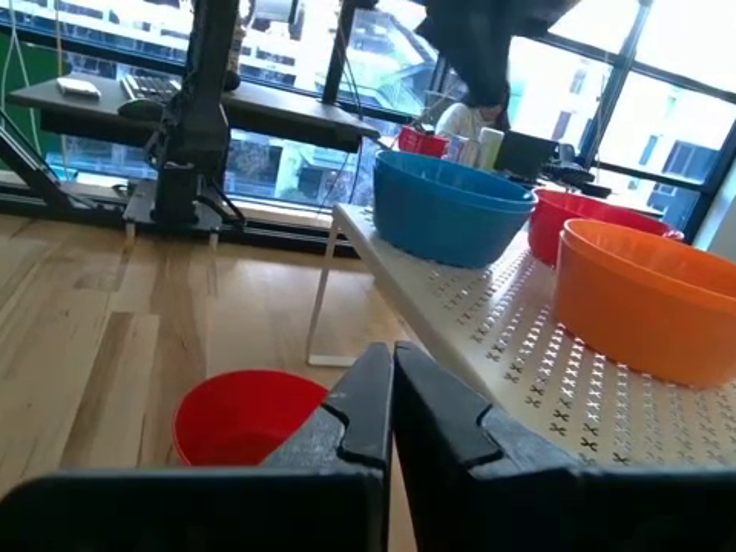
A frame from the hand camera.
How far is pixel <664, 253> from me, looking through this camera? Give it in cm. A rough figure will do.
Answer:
30 cm
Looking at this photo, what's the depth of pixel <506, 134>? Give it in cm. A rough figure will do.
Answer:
257 cm
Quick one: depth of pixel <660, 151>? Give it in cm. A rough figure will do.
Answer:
405 cm
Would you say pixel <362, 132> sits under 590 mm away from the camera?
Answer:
no
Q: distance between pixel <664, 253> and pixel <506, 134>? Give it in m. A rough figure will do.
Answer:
2.44 m
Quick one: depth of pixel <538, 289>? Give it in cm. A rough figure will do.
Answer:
34 cm
